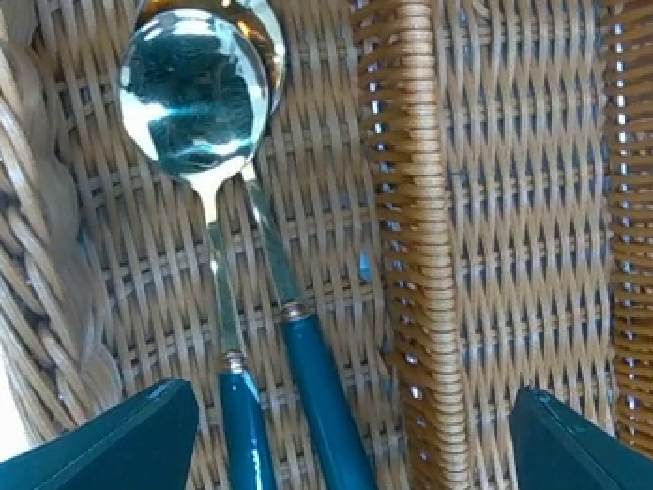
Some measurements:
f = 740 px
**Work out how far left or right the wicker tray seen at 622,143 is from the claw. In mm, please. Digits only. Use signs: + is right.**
+86

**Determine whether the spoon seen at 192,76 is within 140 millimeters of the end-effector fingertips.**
yes

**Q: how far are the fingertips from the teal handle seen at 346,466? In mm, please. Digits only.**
87

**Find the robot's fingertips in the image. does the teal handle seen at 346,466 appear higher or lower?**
lower

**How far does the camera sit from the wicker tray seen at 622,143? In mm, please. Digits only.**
242

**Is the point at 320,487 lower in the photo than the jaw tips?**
yes

